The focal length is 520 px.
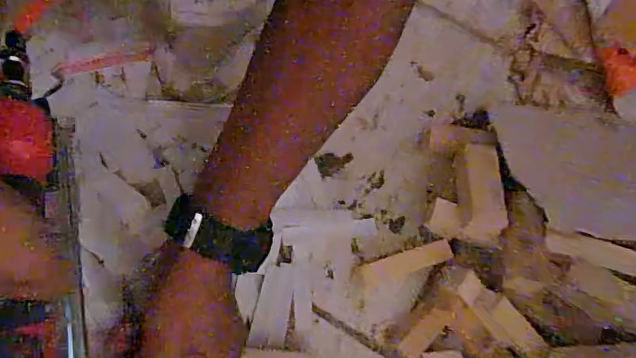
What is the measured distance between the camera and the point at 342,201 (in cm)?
45.2

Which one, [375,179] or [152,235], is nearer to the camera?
[152,235]

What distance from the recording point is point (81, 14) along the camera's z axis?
0.418 meters

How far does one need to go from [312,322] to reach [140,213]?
16.3cm

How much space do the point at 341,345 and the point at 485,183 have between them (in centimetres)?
17.2

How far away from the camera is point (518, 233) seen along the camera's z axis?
0.414 metres

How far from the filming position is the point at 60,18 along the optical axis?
0.413m

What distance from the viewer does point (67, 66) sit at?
423 millimetres

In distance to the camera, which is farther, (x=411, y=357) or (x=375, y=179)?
(x=375, y=179)

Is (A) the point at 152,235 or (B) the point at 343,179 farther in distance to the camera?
(B) the point at 343,179

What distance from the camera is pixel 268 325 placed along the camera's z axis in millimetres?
409

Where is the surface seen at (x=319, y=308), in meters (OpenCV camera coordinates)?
(0.000, 0.106, 0.424)

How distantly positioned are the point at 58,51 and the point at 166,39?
3.64 inches

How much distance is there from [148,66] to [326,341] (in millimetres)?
272

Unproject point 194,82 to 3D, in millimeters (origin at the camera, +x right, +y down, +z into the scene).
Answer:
(-104, -81, 430)

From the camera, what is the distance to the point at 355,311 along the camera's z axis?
0.425m

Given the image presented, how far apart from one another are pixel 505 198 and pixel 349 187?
0.395ft

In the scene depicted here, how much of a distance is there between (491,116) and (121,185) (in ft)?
1.025

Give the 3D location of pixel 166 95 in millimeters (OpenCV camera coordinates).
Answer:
(-129, -71, 432)

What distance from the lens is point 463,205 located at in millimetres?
439

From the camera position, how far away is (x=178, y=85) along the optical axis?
0.432 metres
